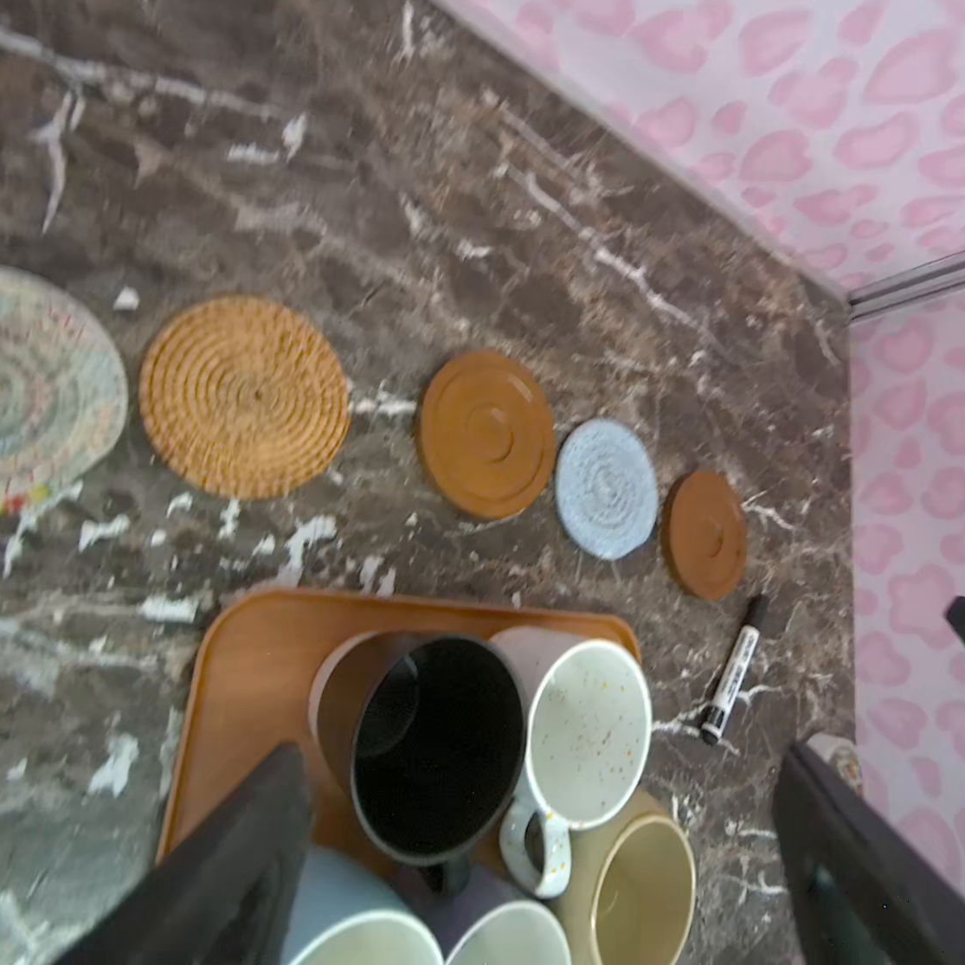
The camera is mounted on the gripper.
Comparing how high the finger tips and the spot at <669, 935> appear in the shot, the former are higher.
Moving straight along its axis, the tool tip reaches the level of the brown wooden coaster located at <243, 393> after 9.3in.
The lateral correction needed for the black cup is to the left.
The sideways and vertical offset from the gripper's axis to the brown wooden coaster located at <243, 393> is 6.4in to the left and 1.3in down.
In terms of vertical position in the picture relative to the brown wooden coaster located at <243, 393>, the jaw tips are further down.
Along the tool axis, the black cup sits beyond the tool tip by 7.1in.
